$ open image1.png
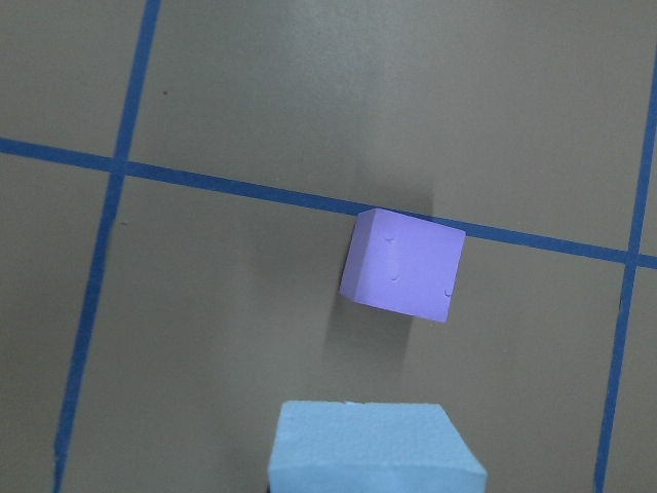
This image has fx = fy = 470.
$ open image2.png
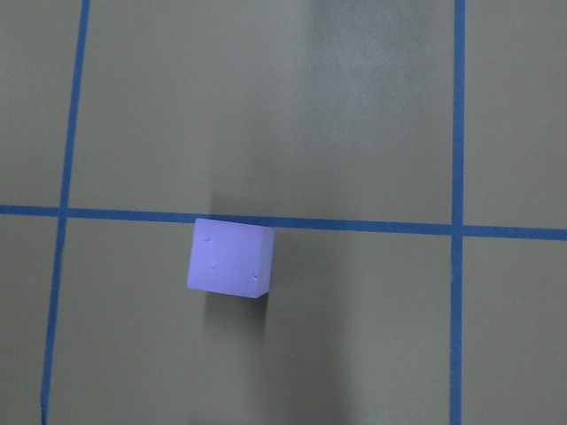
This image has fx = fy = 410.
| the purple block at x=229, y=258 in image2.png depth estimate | 36 cm |
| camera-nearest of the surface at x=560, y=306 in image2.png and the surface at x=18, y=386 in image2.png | the surface at x=560, y=306 in image2.png |
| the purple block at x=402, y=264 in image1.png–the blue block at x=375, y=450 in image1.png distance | 17 cm |
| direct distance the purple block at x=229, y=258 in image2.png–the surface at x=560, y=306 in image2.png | 31 cm |
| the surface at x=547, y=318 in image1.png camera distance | 38 cm |
